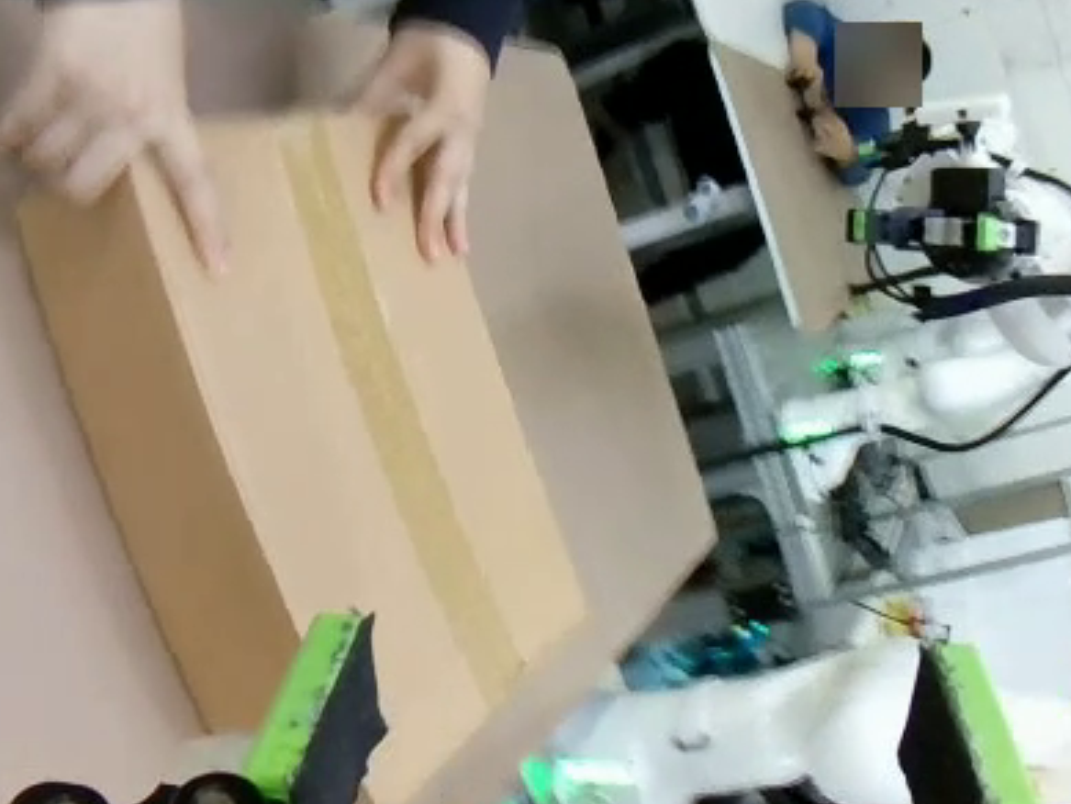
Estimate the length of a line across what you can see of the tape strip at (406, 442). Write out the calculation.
Physical size ≈ 32.7 cm
Edge pixels: (303, 156), (498, 697)
Apparent size = √((498 − 303)² + (697 − 156)²) = 575 px
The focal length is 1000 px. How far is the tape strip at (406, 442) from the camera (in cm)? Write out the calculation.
Depth = focal length × physical size ÷ apparent size = 1000 × 32.7 ÷ 575 = 56.9 cm
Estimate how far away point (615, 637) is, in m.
0.91
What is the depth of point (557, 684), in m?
0.81
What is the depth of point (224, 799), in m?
0.10
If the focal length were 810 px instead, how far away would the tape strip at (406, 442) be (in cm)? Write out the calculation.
Depth = focal length × physical size ÷ apparent size = 810 × 32.7 ÷ 575 = 46.1 cm
